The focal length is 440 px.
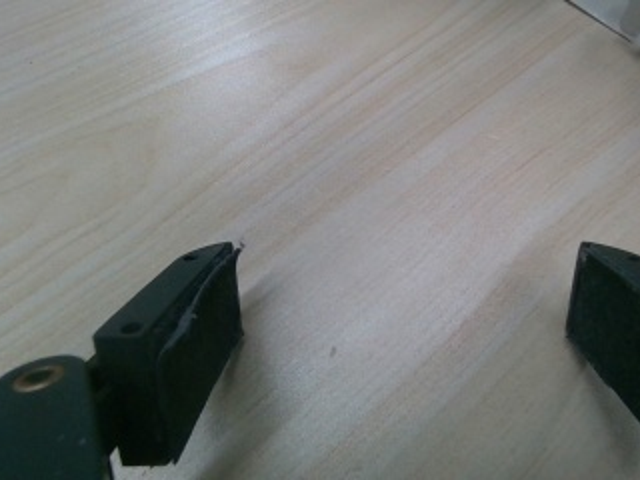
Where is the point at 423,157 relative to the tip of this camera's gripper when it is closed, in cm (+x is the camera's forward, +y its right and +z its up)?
(1.6, 1.1, 3.3)

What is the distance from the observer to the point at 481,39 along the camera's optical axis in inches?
6.01

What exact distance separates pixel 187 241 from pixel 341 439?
0.06 meters

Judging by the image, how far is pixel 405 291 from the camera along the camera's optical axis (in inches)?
4.27

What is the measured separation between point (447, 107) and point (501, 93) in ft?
0.07

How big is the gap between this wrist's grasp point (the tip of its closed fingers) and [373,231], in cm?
1.3

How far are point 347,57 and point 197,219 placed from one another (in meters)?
0.08

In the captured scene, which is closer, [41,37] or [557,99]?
[557,99]

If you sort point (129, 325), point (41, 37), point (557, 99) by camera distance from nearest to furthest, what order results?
point (129, 325) < point (557, 99) < point (41, 37)

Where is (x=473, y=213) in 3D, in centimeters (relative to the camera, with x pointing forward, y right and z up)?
(11.8, 4.3, 0.8)

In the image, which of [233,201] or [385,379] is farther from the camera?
[233,201]

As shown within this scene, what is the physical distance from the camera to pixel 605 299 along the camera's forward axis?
0.07 m

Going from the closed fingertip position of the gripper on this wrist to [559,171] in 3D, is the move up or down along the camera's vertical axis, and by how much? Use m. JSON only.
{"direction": "up", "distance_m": 0.028}

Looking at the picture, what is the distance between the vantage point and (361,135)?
0.440 feet

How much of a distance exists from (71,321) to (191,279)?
0.06m

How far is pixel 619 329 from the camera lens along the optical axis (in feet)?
0.23

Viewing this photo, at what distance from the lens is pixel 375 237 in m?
0.12

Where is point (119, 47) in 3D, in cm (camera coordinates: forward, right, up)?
(16.2, -7.2, 6.9)

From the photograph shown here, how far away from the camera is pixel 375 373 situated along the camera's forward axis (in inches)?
3.91

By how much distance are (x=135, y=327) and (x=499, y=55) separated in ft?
0.48

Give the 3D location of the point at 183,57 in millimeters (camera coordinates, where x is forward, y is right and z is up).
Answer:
(158, -48, 65)

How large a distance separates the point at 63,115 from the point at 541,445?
0.17 meters

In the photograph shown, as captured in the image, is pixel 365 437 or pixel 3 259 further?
pixel 3 259

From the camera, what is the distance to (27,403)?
5.6 centimetres

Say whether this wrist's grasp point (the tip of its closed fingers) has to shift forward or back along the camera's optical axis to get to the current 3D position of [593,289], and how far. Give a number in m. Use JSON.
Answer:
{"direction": "back", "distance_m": 0.034}

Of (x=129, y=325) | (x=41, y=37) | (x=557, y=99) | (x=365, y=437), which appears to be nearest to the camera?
(x=129, y=325)

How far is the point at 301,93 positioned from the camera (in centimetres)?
14.5
